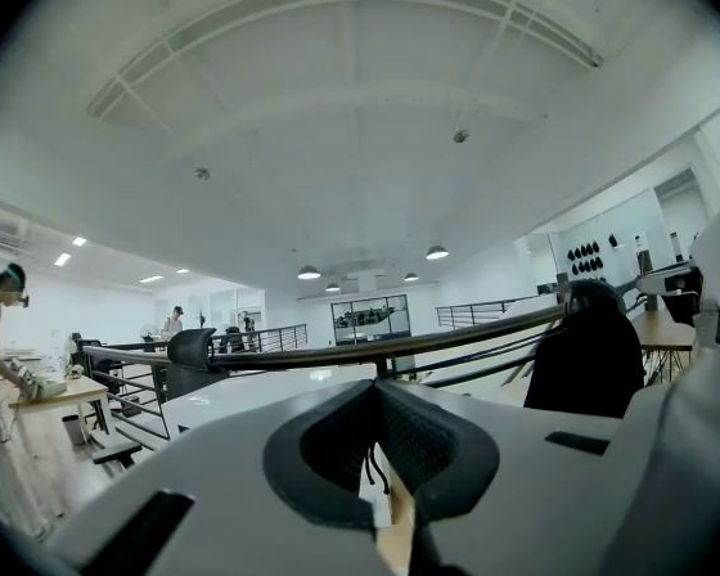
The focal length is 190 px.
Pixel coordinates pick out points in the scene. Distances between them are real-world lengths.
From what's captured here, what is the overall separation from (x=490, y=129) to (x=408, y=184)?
1.65 m

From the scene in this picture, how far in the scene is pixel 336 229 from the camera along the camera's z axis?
4.42m

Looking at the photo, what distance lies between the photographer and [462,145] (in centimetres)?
236.0

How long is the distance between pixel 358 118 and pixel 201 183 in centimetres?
240.3

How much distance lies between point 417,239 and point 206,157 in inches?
197.27

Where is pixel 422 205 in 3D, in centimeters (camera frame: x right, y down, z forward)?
(132.2, -177.9, 383.9)

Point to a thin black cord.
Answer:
[376,466]

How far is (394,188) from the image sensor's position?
333.3cm

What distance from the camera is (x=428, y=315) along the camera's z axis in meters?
7.20

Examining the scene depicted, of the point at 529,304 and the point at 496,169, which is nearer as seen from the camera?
the point at 529,304

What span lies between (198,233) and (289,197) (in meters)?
1.62

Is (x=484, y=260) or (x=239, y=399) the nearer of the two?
(x=239, y=399)

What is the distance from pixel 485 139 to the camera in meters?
2.18

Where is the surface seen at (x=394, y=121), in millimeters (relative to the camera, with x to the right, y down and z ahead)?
(423, -2169, 2040)

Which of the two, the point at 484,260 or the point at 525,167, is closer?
the point at 525,167

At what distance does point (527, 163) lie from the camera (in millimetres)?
2174

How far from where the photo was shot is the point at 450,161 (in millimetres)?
2688

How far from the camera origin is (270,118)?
1.78 meters
